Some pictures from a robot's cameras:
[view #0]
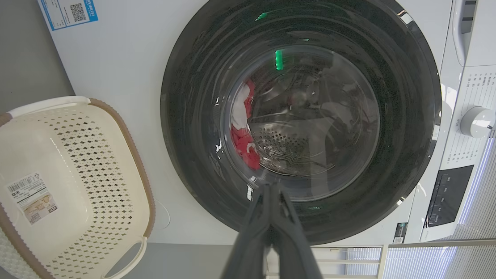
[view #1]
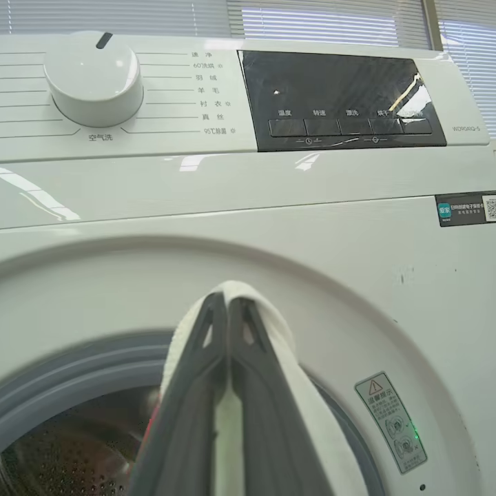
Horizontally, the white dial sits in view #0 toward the right.
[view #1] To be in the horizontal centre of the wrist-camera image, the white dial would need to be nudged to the right.
